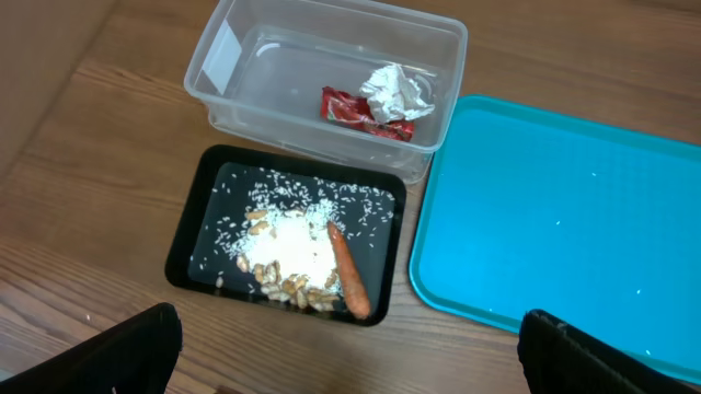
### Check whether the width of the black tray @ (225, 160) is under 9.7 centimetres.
no

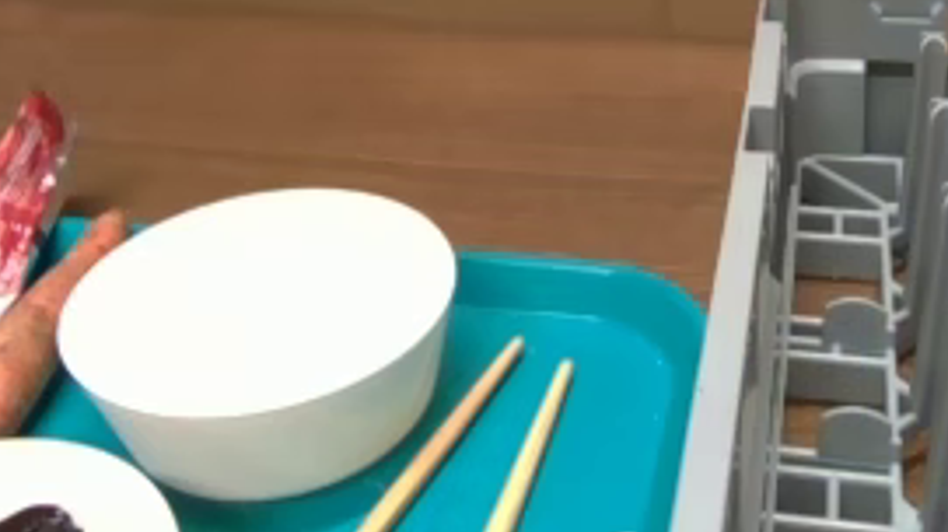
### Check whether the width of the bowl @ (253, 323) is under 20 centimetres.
yes

